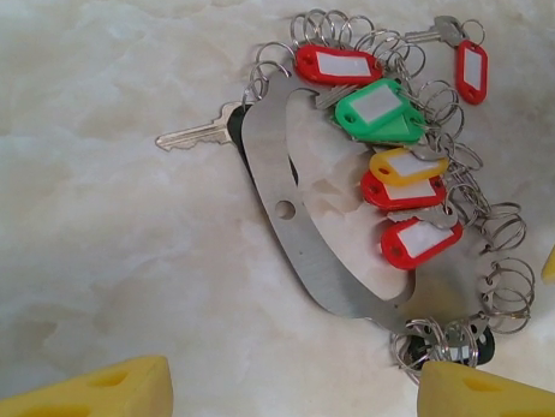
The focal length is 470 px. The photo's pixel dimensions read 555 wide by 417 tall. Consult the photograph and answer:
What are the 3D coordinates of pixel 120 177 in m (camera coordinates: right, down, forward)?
(-0.064, -0.013, 0.196)

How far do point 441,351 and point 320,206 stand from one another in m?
0.086

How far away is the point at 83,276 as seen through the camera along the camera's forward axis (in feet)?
0.581

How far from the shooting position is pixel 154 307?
181mm

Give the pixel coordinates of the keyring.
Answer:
(298, 218)

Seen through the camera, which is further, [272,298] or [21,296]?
[272,298]

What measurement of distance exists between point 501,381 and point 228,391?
121 mm

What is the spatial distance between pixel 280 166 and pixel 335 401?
0.105 metres

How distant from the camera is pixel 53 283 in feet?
0.568

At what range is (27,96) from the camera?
0.196 meters

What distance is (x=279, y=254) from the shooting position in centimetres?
20.6

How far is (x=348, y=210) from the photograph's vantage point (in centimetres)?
22.7

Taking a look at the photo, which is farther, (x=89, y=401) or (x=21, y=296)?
(x=21, y=296)

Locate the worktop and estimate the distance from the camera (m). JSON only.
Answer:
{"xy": [60, 218], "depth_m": 0.182}

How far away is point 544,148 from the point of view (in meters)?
0.296

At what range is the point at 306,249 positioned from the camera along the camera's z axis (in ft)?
0.691

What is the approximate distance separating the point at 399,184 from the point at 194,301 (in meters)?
0.111

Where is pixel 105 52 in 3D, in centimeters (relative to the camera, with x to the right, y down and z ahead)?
(-7.8, -7.1, 21.6)

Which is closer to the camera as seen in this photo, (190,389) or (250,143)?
(190,389)
